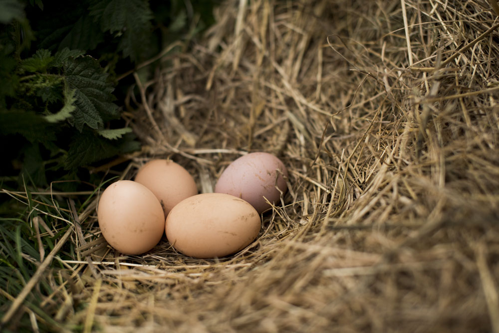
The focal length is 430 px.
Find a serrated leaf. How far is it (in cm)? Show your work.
Location: (96, 149)
Edges: (68, 154), (136, 142)
Span in pixels = sqrt((136 - 68)^2 + (154 - 142)^2) = 69 px
Actual span: about 5.0 cm
Depth = focal length * actual span / span in pixels = 430 * 5.0 / 69 = 31.2 cm
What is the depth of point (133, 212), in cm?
26.7
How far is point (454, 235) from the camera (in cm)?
20.3
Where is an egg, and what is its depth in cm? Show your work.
Location: (212, 225)
Edges: (165, 229), (260, 221)
Span in pixels = sqrt((260 - 165)^2 + (229 - 221)^2) = 95 px
Actual span: about 6.1 cm
Depth = focal length * actual span / span in pixels = 430 * 6.1 / 95 = 27.6 cm
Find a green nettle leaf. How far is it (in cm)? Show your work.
Location: (89, 93)
Edges: (80, 57), (98, 128)
Span in pixels = sqrt((98 - 80)^2 + (128 - 57)^2) = 73 px
Actual span: about 5.0 cm
Depth = focal length * actual span / span in pixels = 430 * 5.0 / 73 = 29.5 cm
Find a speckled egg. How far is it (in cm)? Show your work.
Location: (254, 179)
Edges: (216, 182), (287, 175)
Span in pixels = sqrt((287 - 216)^2 + (182 - 175)^2) = 71 px
Actual span: about 5.0 cm
Depth = focal length * actual span / span in pixels = 430 * 5.0 / 71 = 30.3 cm
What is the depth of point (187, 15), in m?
0.406
